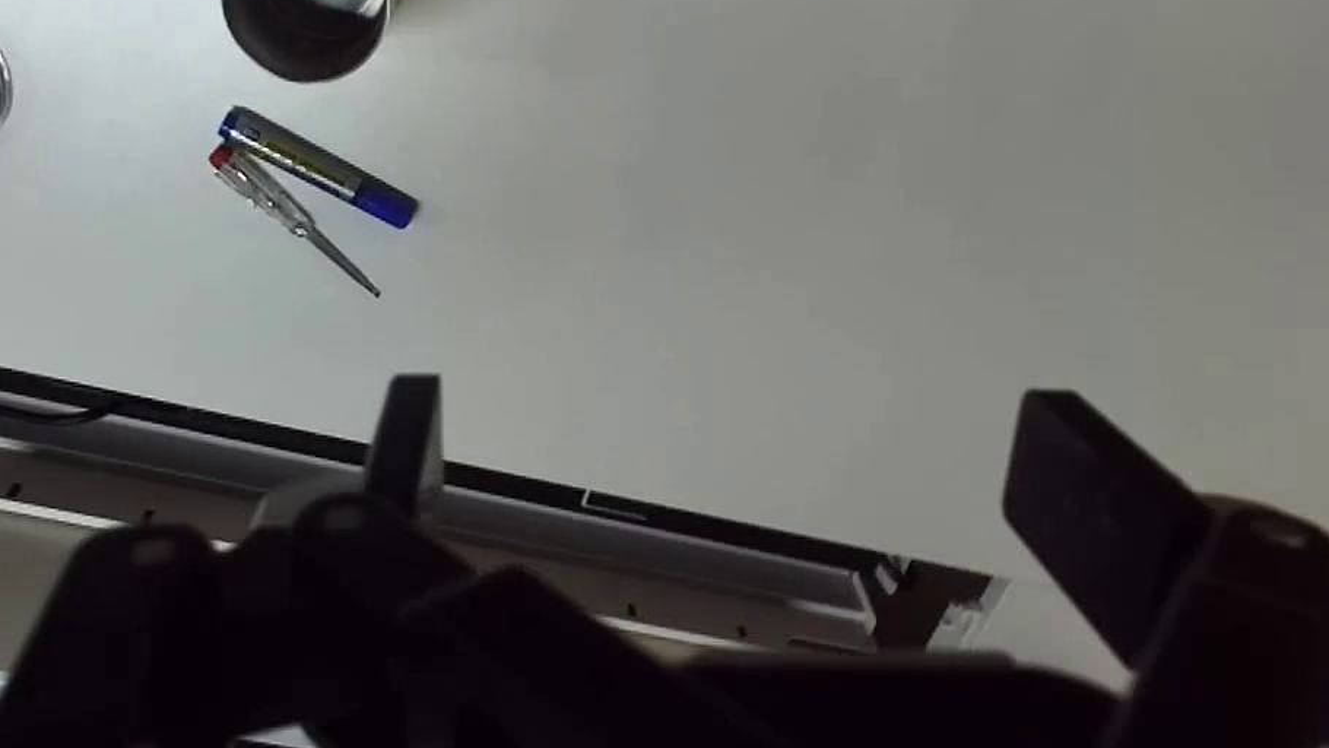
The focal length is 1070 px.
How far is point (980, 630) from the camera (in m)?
0.898
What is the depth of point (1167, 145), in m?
0.713
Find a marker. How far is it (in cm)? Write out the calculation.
Position in the image: (250, 127)
Opposite edges: (225, 117), (412, 218)
Apparent size = sqrt((412 - 225)^2 + (218 - 117)^2) = 213 px
Actual size: about 12.9 cm
Distance = focal length * actual size / apparent size = 1070 * 12.9 / 213 = 64.8 cm
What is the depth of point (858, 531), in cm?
84.2
